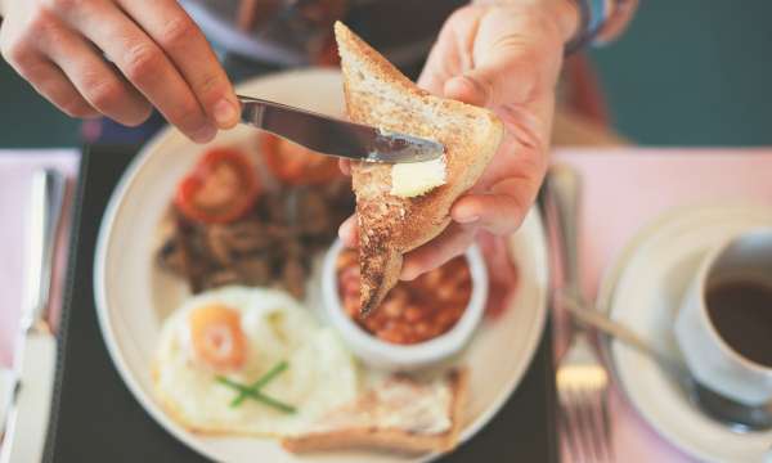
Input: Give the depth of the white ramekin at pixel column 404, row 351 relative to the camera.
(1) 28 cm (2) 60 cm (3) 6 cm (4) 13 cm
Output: 2
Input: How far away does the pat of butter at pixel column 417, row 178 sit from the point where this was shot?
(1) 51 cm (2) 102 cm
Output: 1
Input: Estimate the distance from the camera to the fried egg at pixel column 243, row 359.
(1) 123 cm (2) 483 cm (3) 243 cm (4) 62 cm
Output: 4
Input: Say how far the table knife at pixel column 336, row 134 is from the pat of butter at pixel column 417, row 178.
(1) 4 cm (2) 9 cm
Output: 1
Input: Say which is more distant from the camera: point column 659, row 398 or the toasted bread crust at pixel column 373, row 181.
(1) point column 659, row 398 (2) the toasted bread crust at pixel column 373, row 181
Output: 1
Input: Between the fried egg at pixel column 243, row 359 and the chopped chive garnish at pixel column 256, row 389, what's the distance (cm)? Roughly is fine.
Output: 2 cm.
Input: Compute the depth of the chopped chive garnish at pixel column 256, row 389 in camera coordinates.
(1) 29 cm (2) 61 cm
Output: 2
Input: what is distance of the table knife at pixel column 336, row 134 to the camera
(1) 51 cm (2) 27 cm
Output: 1
